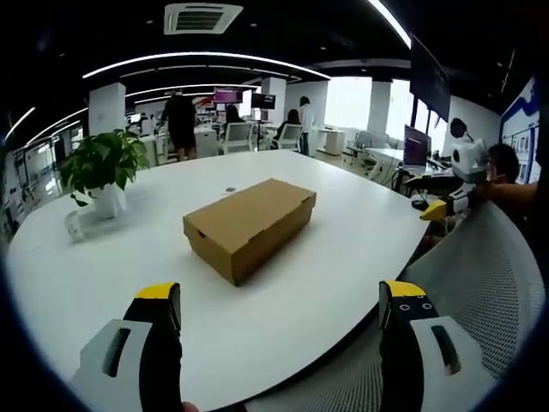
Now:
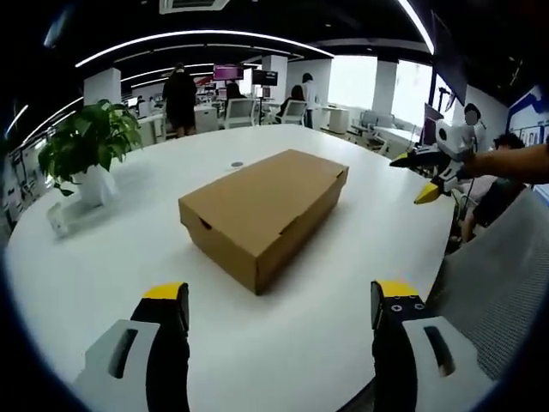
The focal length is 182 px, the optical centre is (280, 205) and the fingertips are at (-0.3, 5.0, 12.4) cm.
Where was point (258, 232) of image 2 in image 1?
[236, 238]
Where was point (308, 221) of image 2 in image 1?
[278, 234]
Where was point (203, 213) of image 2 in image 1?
[200, 226]
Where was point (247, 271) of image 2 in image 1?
[226, 266]
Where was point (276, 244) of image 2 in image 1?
[247, 247]
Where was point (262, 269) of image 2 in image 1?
[238, 264]
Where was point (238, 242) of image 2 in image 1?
[221, 245]
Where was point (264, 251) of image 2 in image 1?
[238, 250]
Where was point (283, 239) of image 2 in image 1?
[253, 245]
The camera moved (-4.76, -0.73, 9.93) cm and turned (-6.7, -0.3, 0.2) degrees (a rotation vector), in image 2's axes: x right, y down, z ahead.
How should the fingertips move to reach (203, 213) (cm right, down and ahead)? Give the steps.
Match in image 1: (200, 226)
Lens distortion: small
Without the rotation = (200, 226) rotated by (6.7, 0.3, -0.2) degrees = (202, 205)
Parallax in y = 205 − 213 = -8 px, too small to triangulate
Estimated depth ≈ 21.3 cm
Right of the camera ≈ -9.6 cm
Down from the camera ≈ 1.0 cm
From the fingertips = (right, down, depth) − fingertips = (-9.6, 1.0, 21.3) − (-0.3, 5.0, 12.4) = (-9.3, -4.0, 8.9) cm
Would closing now pinch that exact spot? no
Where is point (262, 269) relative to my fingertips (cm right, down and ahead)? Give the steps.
Match in image 1: (238, 264)
Lens distortion: too large to triangulate
Estimated depth ≈ 19.0 cm
Right of the camera ≈ -2.0 cm
Down from the camera ≈ 7.0 cm
From the fingertips = (right, down, depth) − fingertips = (-2.0, 7.0, 19.0) − (-0.3, 5.0, 12.4) = (-1.7, 2.0, 6.6) cm
Would closing now pinch that exact spot? no
